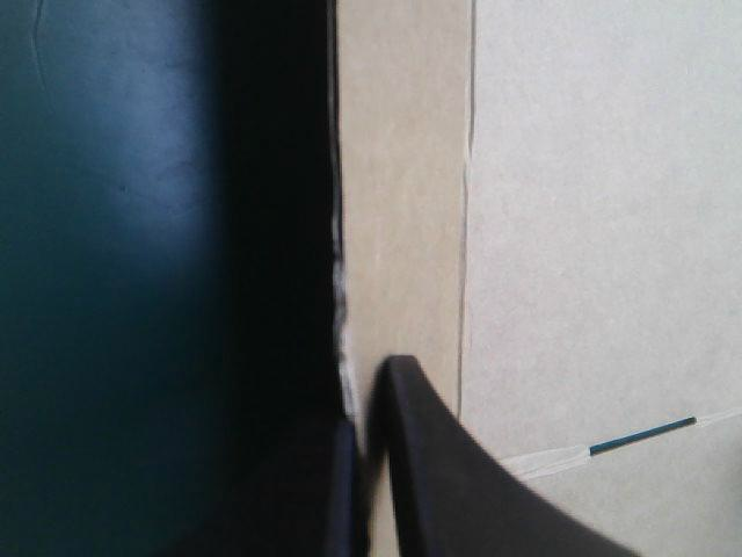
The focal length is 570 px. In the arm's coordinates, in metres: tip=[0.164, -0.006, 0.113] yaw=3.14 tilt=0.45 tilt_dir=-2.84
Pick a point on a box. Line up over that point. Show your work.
Box: pixel (579, 232)
Where the gripper would land: (310, 337)
Gap right in the picture ~ 0.103 m
Gap up in the picture ~ 0.015 m
Picture right, in the arm's axes = (cos(yaw), sin(yaw)) = (cos(3.14), sin(3.14)) = (-1.000, 0.002)
Picture up, in the arm's axes = (-sin(yaw), cos(yaw)) = (-0.002, -1.000)
Move = gap right * picture right + gap up * picture up = 0.103 * (-1.000, 0.002) + 0.015 * (-0.002, -1.000) = (-0.103, -0.015) m
Target = tip + move = (0.164, -0.006) + (-0.103, -0.015) = (0.061, -0.021) m
Distance to move = sqrt((-0.103)**2 + (-0.015)**2) = 0.104 m
Lined up before moving (within 0.02 m)? 0.104 >= 0.02, so no
